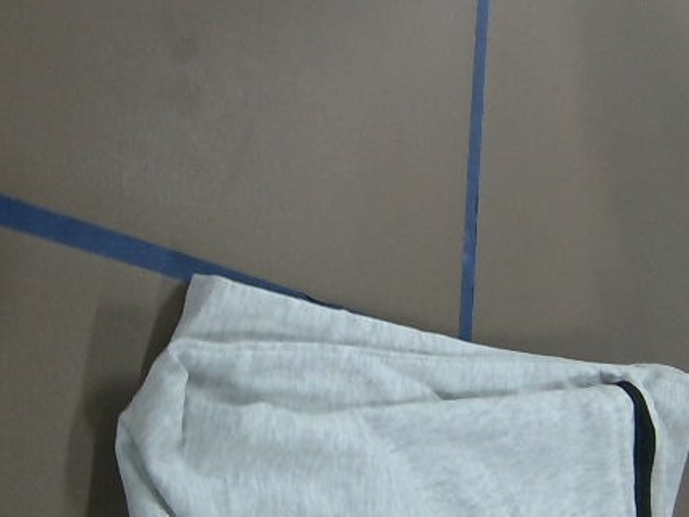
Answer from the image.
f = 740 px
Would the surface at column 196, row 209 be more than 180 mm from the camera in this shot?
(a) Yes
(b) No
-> a
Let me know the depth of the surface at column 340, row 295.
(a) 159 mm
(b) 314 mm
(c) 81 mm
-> b
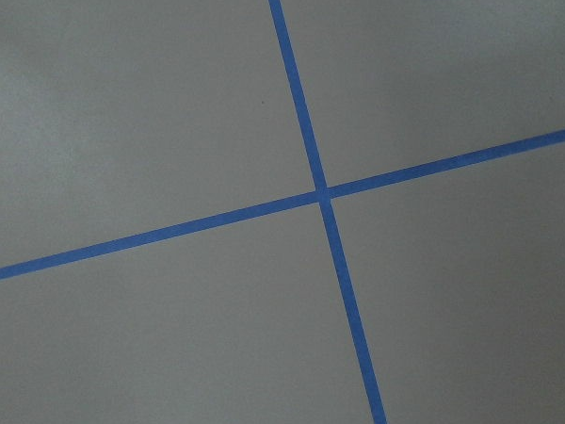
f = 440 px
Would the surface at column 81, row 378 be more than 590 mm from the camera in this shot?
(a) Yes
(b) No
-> b
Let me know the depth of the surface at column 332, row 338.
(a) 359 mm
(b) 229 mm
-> a
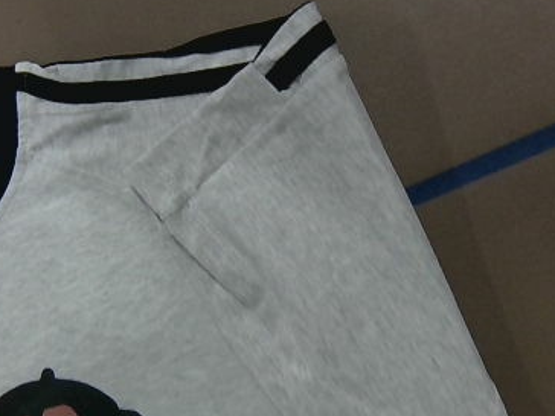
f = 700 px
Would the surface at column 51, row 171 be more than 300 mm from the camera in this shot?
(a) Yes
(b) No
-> a
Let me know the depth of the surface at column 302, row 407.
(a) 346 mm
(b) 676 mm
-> a
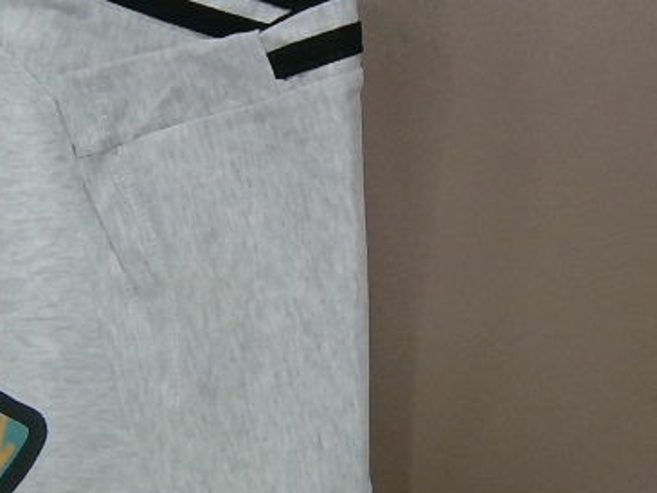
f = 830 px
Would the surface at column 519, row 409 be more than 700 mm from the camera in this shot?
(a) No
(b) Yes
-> a
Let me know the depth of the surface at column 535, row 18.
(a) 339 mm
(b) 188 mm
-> a
